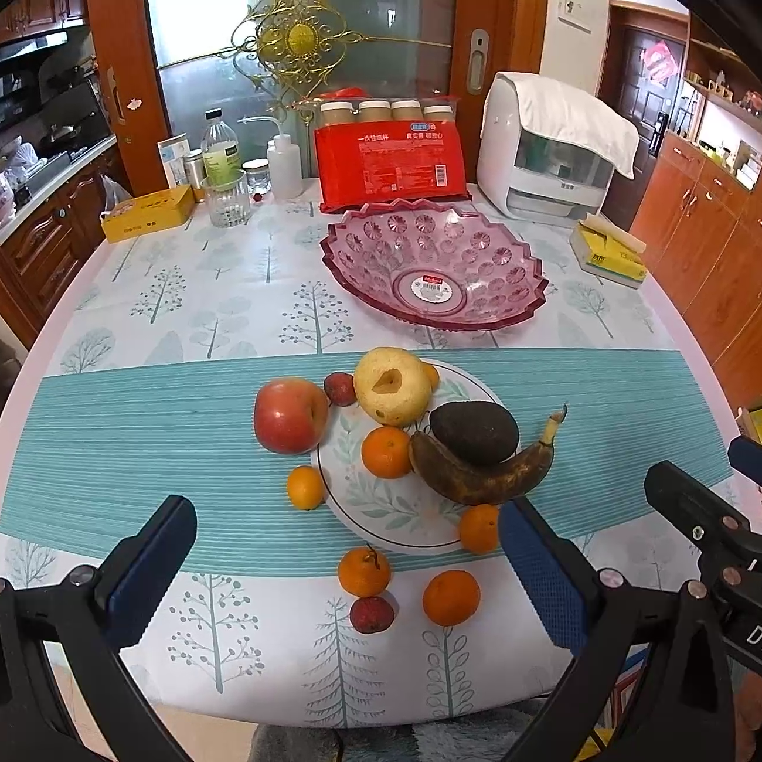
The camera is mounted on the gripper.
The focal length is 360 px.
Input: To drag the teal placemat at (140,446) away from the centre of the photo, which way should it be pulled, right or left?
Output: left
Input: If the arm swaps the places of the overripe banana and the apple, which way does the apple travel in the image, left or right?
Output: right
Input: For someone opposite the camera, to bring the overripe banana closer to the apple, should I say move it to your left or right?
Output: right
